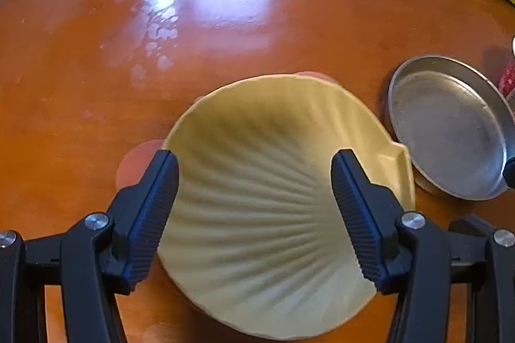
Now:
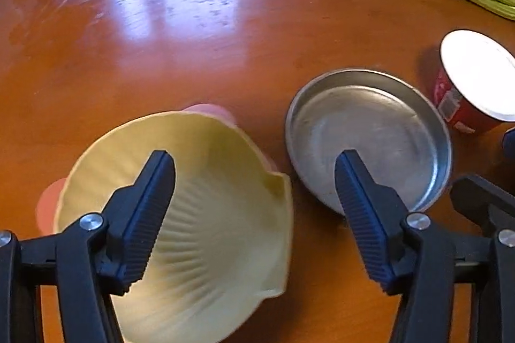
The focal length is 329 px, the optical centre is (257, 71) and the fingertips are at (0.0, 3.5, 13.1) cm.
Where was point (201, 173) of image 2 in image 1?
[306, 145]
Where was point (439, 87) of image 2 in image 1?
[506, 82]
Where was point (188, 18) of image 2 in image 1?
out of view
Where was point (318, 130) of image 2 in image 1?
[406, 112]
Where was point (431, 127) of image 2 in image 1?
[501, 118]
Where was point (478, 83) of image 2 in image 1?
out of view
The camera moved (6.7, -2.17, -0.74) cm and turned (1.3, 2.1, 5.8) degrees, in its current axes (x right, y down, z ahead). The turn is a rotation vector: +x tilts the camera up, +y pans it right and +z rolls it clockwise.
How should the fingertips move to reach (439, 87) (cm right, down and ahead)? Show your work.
In image 1: (506, 82)
Lens distortion: too large to triangulate
Depth ≈ 27.9 cm
Right of the camera ≈ 17.3 cm
Down from the camera ≈ 1.5 cm
Offset = (right, down, depth) - fingertips = (17.3, 1.5, 27.9) - (0.0, 3.5, 13.1) = (17.3, -2.0, 14.8) cm
Is that point where the fingertips would close? no
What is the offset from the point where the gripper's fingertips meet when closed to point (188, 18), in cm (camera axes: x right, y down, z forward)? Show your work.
In image 1: out of view, so can't triangulate
Depth ≈ 34.2 cm
Right of the camera ≈ -7.4 cm
Down from the camera ≈ -5.6 cm
Offset = (right, down, depth) - fingertips = (-7.4, -5.6, 34.2) - (0.0, 3.5, 13.1) = (-7.4, -9.1, 21.1) cm
Is that point where the fingertips would close? no
